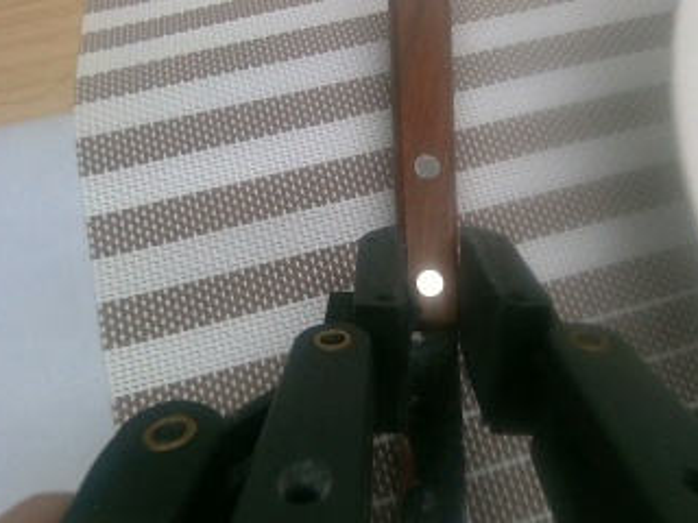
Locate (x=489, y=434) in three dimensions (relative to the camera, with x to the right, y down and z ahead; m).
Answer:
(0.030, 0.037, 0.100)

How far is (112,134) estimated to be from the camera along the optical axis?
0.430 ft

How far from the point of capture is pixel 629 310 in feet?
0.369

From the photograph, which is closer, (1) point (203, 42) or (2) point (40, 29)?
(1) point (203, 42)

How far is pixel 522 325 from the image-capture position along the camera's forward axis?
0.075m

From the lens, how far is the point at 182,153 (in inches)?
5.07

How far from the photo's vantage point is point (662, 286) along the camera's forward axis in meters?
0.114

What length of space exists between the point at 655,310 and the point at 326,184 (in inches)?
3.51

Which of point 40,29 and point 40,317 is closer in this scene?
point 40,317

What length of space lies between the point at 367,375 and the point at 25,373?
9.5 cm

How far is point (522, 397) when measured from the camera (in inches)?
3.10

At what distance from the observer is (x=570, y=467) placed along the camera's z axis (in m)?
0.063

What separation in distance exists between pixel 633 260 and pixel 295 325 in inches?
3.42

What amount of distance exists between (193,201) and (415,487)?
8.7 centimetres

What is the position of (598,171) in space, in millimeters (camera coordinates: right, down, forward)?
(67, -24, 122)

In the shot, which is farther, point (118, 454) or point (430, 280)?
point (430, 280)

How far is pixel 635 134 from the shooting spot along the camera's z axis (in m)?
0.124
